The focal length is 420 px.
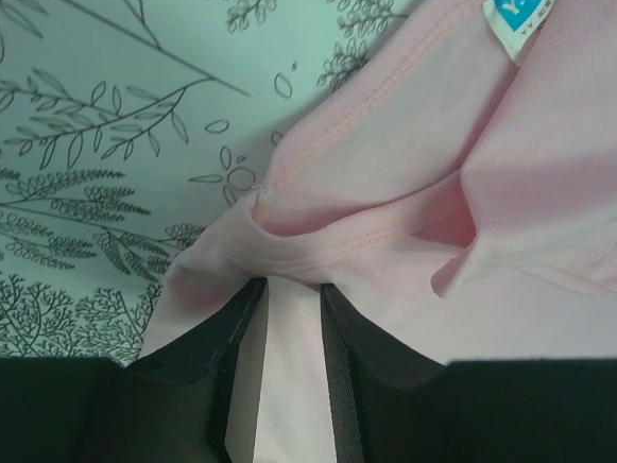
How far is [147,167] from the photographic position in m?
0.113

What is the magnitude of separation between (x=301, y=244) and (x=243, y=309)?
4.4 centimetres

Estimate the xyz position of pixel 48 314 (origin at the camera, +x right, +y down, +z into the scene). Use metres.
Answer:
(-0.083, 0.027, 0.129)

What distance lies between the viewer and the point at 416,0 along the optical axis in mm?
110

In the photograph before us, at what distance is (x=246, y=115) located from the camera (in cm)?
11.3

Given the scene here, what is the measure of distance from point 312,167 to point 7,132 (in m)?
0.080

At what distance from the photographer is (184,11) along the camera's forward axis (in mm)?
95

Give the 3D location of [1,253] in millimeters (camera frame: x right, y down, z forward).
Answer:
(-87, 6, 113)

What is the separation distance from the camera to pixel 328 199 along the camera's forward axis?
138 millimetres

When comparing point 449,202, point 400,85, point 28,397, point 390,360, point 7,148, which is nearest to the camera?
point 28,397

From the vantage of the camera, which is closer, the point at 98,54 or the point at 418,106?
the point at 98,54

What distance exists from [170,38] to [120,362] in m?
0.114

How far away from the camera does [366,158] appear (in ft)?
0.437

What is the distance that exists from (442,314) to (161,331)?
0.426 ft

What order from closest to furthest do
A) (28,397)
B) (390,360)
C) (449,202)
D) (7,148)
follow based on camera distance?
(28,397) < (390,360) < (7,148) < (449,202)

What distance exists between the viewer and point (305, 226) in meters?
0.144

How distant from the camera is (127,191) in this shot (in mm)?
115

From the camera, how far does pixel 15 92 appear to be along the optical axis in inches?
3.66

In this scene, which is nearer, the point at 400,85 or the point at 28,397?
the point at 28,397

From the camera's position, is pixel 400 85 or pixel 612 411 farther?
pixel 400 85

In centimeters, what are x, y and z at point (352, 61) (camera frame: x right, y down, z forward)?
(1.2, -4.6, 11.4)
